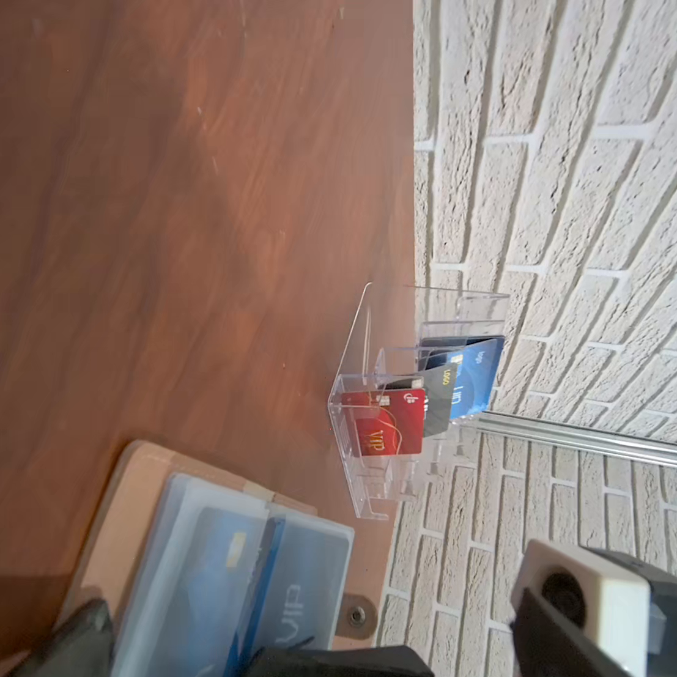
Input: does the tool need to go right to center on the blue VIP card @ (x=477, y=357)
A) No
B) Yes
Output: B
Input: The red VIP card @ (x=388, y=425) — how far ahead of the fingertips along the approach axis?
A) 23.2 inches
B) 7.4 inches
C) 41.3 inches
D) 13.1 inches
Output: B
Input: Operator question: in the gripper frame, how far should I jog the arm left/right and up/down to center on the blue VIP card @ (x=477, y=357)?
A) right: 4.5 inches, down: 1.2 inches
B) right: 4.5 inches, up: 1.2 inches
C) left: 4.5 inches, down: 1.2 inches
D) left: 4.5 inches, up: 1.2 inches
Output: A
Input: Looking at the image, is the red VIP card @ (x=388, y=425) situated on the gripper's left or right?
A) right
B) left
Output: A
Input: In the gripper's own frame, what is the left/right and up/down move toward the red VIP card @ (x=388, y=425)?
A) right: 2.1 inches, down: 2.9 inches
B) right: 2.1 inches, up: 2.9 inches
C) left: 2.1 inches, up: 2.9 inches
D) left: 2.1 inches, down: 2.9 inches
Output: A
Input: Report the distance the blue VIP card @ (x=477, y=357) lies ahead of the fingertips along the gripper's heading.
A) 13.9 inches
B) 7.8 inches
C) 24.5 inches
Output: B
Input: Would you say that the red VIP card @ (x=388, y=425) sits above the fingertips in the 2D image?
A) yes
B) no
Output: A
